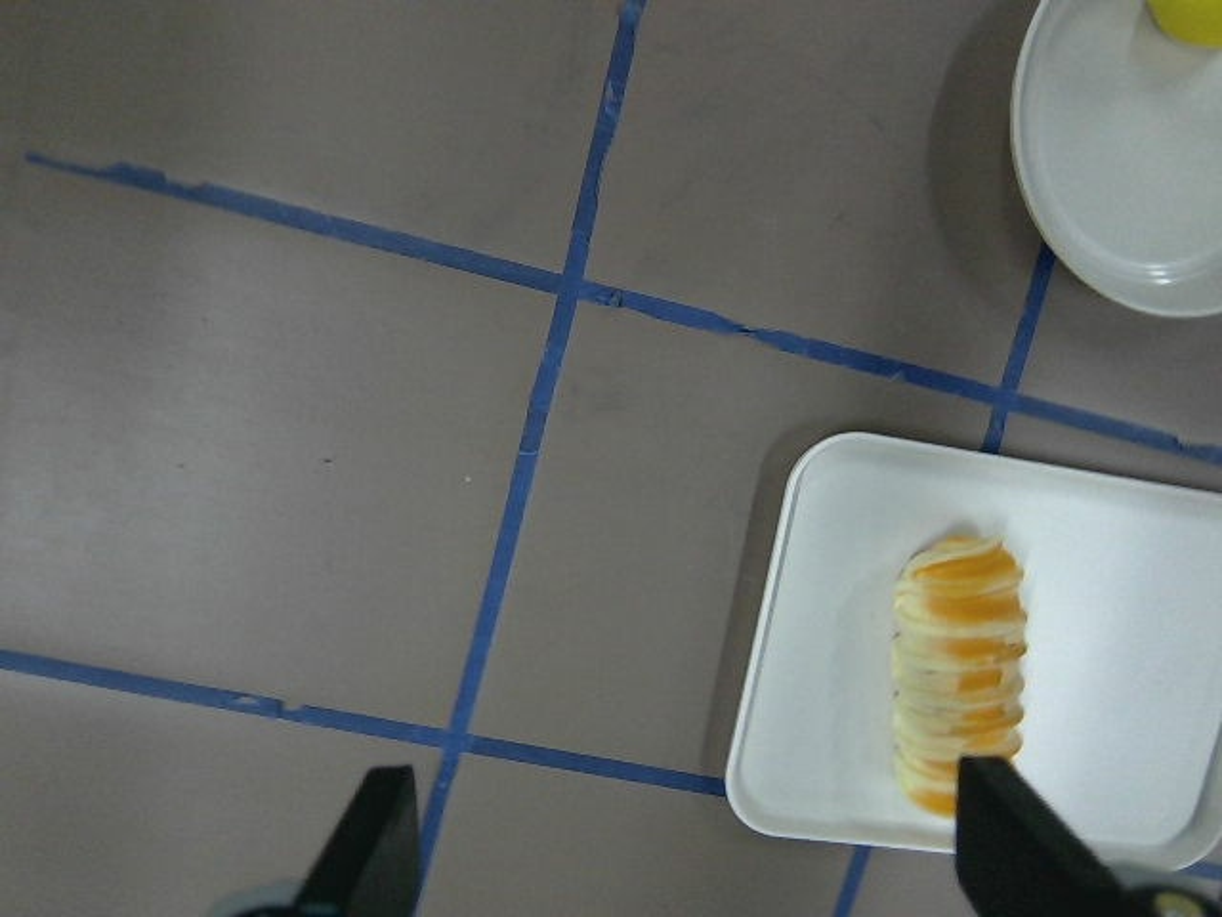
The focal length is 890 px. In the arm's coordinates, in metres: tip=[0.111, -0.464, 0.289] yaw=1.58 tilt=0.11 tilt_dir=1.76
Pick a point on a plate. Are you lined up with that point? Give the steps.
Plate: pixel (1117, 553)
Spot straight below the gripper: (575, 522)
Gap right in the picture ≈ 0.300 m
Gap up in the picture ≈ -0.030 m
Picture right, in the arm's axes = (cos(yaw), sin(yaw)) = (cos(1.58), sin(1.58)) = (-0.009, 1.000)
Picture up, in the arm's axes = (-sin(yaw), cos(yaw)) = (-1.000, -0.009)
Move = gap right × picture right + gap up × picture up = 0.300 × (-0.009, 1.000) + (-0.030) × (-1.000, -0.009) = (0.027, 0.300) m
Target = tip + move = (0.111, -0.464) + (0.027, 0.300) = (0.138, -0.164) m
Distance to move = √(0.027² + 0.300²) = 0.301 m
Lined up (within 0.02 m)? 0.301 ≥ 0.02, so no
